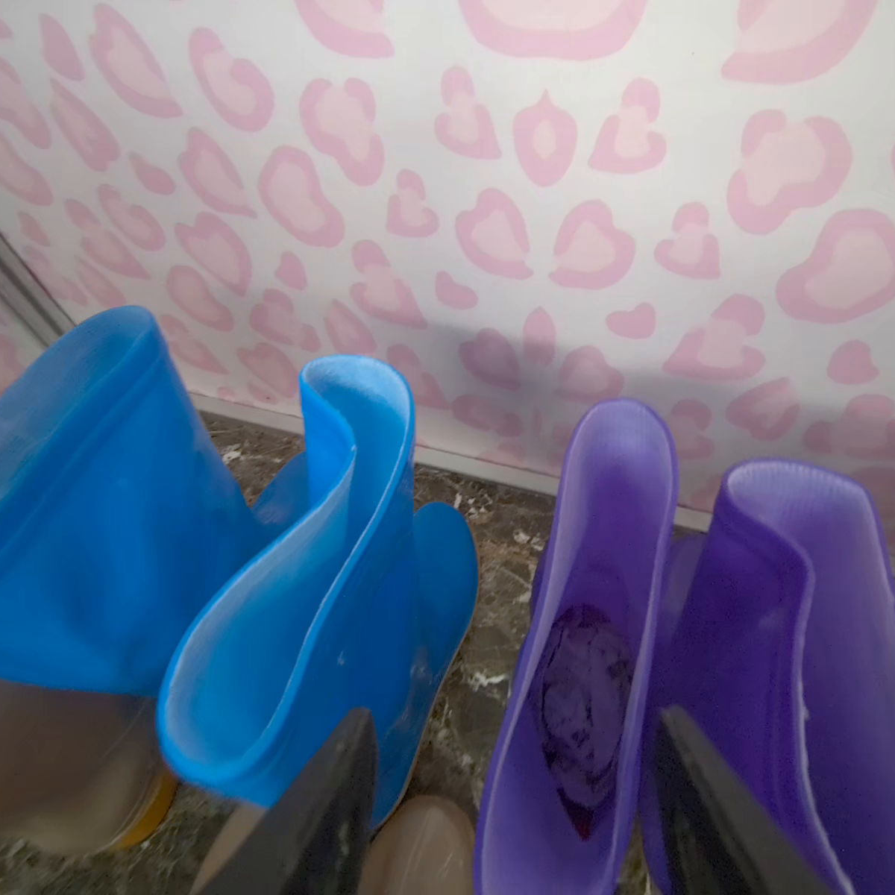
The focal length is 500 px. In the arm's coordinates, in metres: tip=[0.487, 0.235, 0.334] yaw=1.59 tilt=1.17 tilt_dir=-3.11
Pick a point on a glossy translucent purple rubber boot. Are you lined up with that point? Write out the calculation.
Glossy translucent purple rubber boot: at (617, 445)
Where the gripper would land if it went straight down: (521, 789)
Offset right in the picture: about 0.041 m
Offset up in the picture: about 0.115 m
Picture right, in the arm's axes = (cos(yaw), sin(yaw)) = (cos(1.59), sin(1.59)) = (-0.019, 1.000)
Picture up, in the arm's axes = (-sin(yaw), cos(yaw)) = (-1.000, -0.019)
Move = offset right * picture right + offset up * picture up = 0.041 * (-0.019, 1.000) + 0.115 * (-1.000, -0.019) = (-0.116, 0.039) m
Target = tip + move = (0.487, 0.235) + (-0.116, 0.039) = (0.371, 0.274) m
Length of the move = sqrt((-0.116)^2 + 0.039^2) = 0.122 m
Lined up (within 0.02 m)? 0.122 >= 0.02, so no
